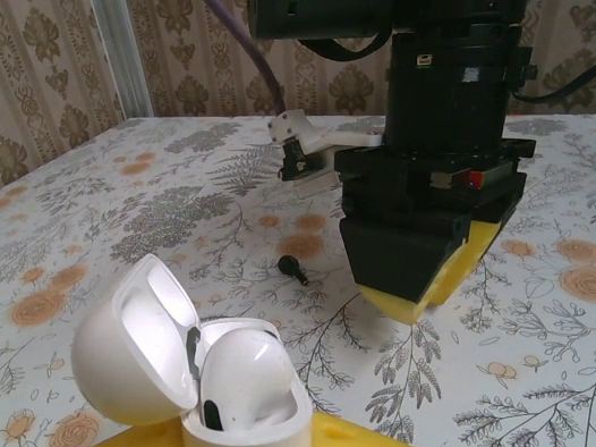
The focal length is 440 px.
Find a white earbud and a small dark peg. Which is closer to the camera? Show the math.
White earbud: at (249, 374), depth: about 7.0 cm
Small dark peg: at (289, 267), depth: about 33.8 cm
Depths: 7.0 < 33.8
Closer: white earbud
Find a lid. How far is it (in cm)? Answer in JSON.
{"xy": [134, 352], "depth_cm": 6.2}
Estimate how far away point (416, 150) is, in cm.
21.5
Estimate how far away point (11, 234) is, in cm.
47.6
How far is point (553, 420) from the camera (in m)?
0.213
